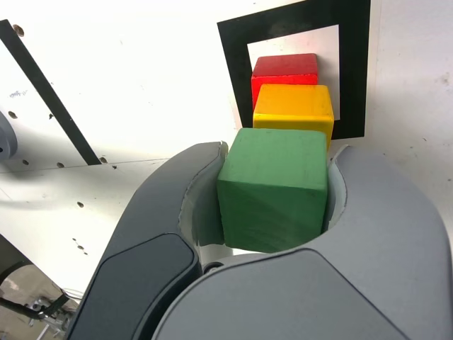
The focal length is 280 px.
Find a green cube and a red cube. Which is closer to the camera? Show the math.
Green cube: pixel (274, 188), depth ≈ 9.4 cm
Red cube: pixel (284, 69), depth ≈ 17.6 cm
Compare the depths: 9.4 < 17.6
Closer to the camera: green cube
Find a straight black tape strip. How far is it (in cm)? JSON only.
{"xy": [46, 93], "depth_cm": 26.4}
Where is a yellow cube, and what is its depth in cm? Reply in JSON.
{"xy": [294, 106], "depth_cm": 14.6}
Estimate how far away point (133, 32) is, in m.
0.210
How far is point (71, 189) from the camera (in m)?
0.352
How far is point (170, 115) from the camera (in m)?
0.249
